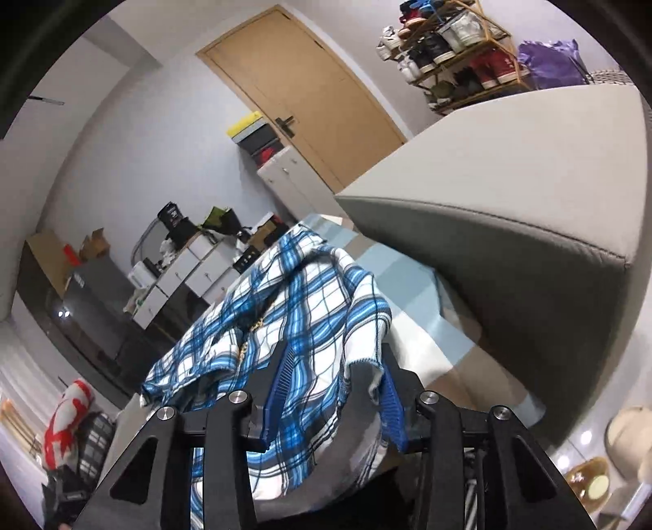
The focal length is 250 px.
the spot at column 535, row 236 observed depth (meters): 0.08
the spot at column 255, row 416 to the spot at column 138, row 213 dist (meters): 2.15
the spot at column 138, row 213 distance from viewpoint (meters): 1.51
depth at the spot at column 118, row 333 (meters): 1.33
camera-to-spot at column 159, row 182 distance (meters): 1.49
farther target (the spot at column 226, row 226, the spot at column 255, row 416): spot at column 226, row 226
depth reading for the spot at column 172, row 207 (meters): 1.33
